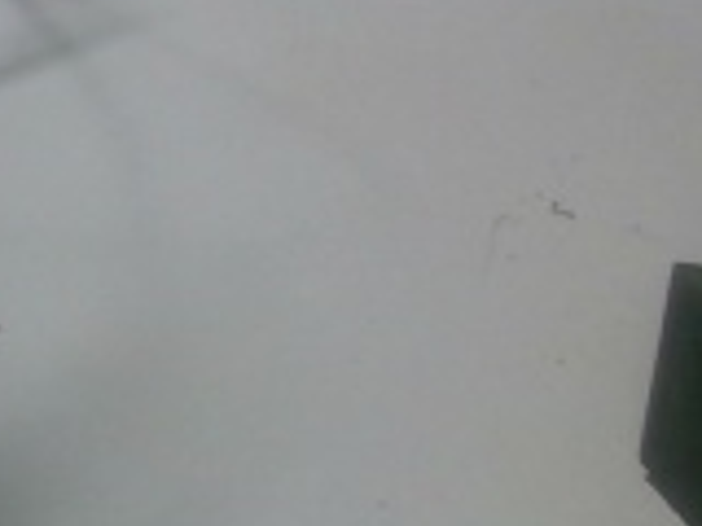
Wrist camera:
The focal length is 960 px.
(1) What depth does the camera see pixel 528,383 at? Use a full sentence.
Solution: From where the picture was taken, pixel 528,383 is about 24.4 cm away.
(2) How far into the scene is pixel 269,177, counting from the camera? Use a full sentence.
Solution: Along the camera's viewing axis, pixel 269,177 is 25.9 cm out.
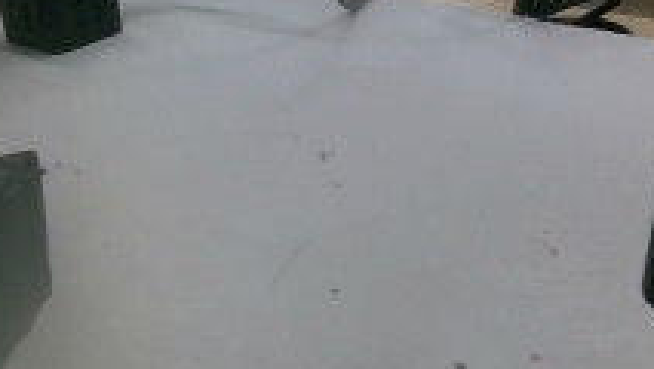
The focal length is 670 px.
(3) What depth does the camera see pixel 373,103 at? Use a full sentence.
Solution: From where the picture was taken, pixel 373,103 is about 33.6 cm away.
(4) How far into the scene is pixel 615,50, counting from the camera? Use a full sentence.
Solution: Along the camera's viewing axis, pixel 615,50 is 38.4 cm out.
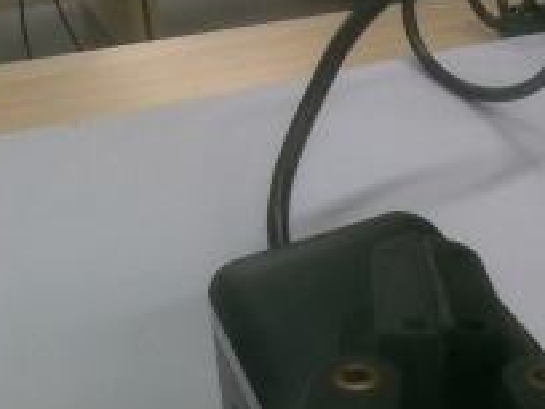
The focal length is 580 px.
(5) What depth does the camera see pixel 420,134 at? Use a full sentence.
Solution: From where the picture was taken, pixel 420,134 is about 26.8 cm away.
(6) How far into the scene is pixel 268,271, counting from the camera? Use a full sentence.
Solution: Along the camera's viewing axis, pixel 268,271 is 13.2 cm out.
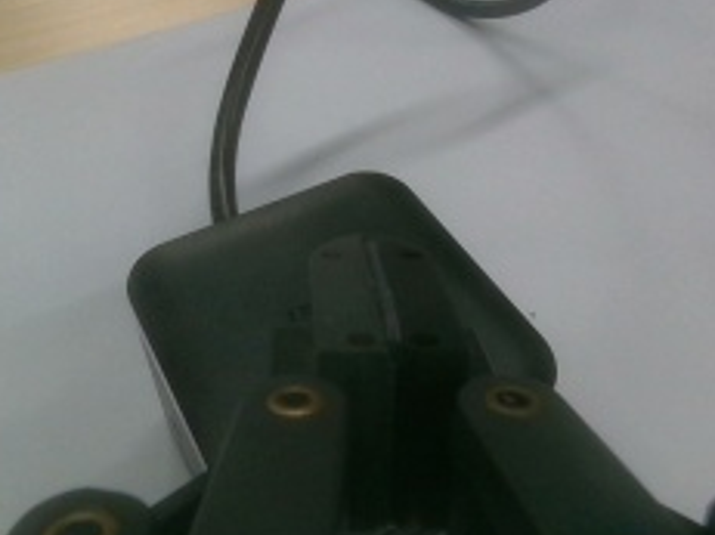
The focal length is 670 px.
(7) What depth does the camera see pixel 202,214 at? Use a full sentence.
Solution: From where the picture was taken, pixel 202,214 is about 20.2 cm away.
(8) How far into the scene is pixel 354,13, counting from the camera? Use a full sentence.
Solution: Along the camera's viewing axis, pixel 354,13 is 27.6 cm out.
